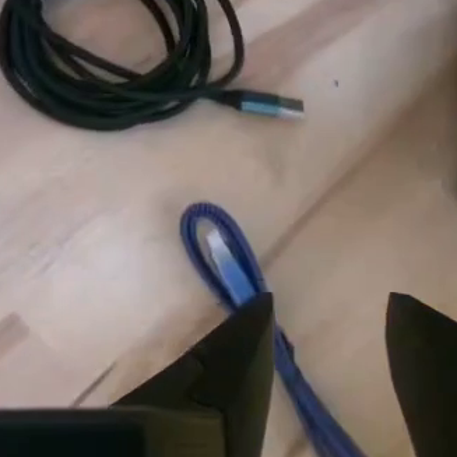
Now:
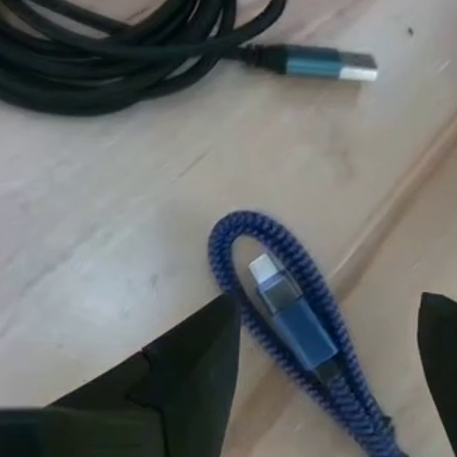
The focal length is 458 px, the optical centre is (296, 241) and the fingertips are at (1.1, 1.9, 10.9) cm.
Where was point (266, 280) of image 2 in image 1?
[216, 248]
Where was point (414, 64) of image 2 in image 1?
[336, 109]
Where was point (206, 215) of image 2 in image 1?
[179, 202]
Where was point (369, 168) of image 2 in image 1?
[295, 178]
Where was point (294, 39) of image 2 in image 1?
[249, 86]
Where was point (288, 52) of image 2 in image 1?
[244, 96]
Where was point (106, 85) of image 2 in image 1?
[120, 114]
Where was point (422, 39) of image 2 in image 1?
[345, 90]
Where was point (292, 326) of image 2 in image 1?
[232, 282]
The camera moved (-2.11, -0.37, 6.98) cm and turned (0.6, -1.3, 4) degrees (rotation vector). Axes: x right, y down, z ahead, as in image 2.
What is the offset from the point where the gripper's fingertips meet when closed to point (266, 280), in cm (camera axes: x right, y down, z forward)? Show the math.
Same point in image 1: (216, 248)
Lens distortion: small
Without the rotation = (216, 248) rotated by (-0.6, 1.3, -4) degrees = (227, 258)
Parallax in x = 227 − 266 = -39 px
Pixels from centre = 227 − 296 = -69 px
Depth = (focal length × move right − pixels from centre × move ahead) / parallax = (458 × (-2.11) − (-69) × 6.98) / (-39) = (-966.38 − (-481.62)) / (-39) = -484.76 / (-39) = 12.4 cm
Right of the camera = (x − centre x) × depth / focal length = (266 − 296) × 12.4 / 458 = -0.8 cm
Down from the camera = (y − centre y) × depth / focal length = (280 − 241) × 12.4 / 458 = 1.1 cm
From the fingertips = (right, down, depth) − fingertips = (-0.8, 1.1, 12.4) − (1.1, 1.9, 10.9) = (-1.9, -0.8, 1.5) cm
Between the fingers? no
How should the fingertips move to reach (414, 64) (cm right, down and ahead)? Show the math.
Same point in image 1: (336, 109)
Lens distortion: small
Without the rotation = (336, 109) rotated by (-0.6, 1.3, -4) degrees = (337, 111)
Parallax in x = 337 − 414 = -77 px
Pixels from centre = 337 − 296 = 41 px
Depth = (focal length × move right − pixels from centre × move ahead) / parallax = (458 × (-2.11) − 41 × 6.98) / (-77) = (-966.38 − 286.18) / (-77) = -1252.56 / (-77) = 16.3 cm
Right of the camera = (x − centre x) × depth / focal length = (414 − 296) × 16.3 / 458 = 4.2 cm
Down from the camera = (y − centre y) × depth / focal length = (64 − 241) × 16.3 / 458 = -6.3 cm
From the fingertips = (right, down, depth) − fingertips = (4.2, -6.3, 16.3) − (1.1, 1.9, 10.9) = (3.1, -8.2, 5.4) cm
Between the fingers? no
